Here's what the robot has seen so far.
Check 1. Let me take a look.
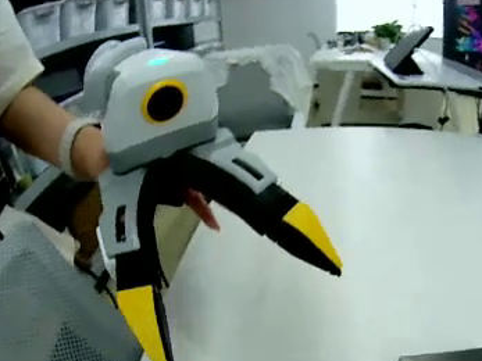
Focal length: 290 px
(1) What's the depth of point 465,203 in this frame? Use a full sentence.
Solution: The distance between the lens and point 465,203 is 30 centimetres.
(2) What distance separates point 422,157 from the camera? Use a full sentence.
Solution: The camera is separated from point 422,157 by 42 centimetres.
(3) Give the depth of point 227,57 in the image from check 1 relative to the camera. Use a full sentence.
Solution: Point 227,57 in the image from check 1 appears at a camera distance of 141 centimetres.
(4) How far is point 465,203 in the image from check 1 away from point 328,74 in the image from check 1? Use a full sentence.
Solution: Point 465,203 in the image from check 1 and point 328,74 in the image from check 1 are 260 centimetres apart.
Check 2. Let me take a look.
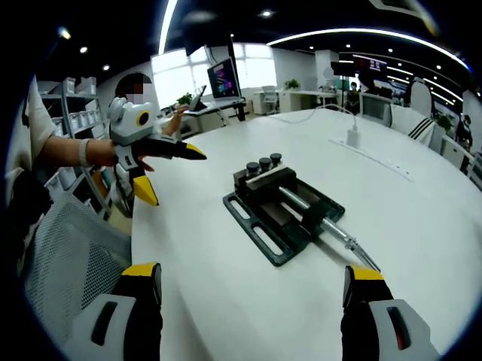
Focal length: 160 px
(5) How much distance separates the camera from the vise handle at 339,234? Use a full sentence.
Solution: The depth of the vise handle at 339,234 is 15 centimetres.
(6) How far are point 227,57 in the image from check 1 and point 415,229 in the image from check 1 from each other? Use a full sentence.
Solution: Point 227,57 in the image from check 1 and point 415,229 in the image from check 1 sit about 134 centimetres from each other.
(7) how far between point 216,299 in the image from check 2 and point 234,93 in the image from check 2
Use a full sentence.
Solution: From point 216,299 in the image from check 2 to point 234,93 in the image from check 2 it is 87 centimetres.
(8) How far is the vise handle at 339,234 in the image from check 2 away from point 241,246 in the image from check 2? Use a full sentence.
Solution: The vise handle at 339,234 in the image from check 2 and point 241,246 in the image from check 2 sit about 12 centimetres from each other.
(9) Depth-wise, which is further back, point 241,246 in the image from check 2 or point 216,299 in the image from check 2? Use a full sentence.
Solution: In terms of distance to the camera, between point 241,246 in the image from check 2 and point 216,299 in the image from check 2 the larger belongs to point 241,246 in the image from check 2.
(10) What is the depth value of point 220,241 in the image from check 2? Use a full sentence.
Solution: From where the picture was taken, point 220,241 in the image from check 2 is about 21 centimetres away.
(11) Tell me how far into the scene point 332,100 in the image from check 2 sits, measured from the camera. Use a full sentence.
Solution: Point 332,100 in the image from check 2 sits 329 centimetres from the camera.
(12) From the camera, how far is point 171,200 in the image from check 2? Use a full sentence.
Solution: Point 171,200 in the image from check 2 sits 29 centimetres from the camera.
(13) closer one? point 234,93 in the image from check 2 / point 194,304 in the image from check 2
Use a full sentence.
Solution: Of point 234,93 in the image from check 2 and point 194,304 in the image from check 2, the camera is closer to point 194,304 in the image from check 2.
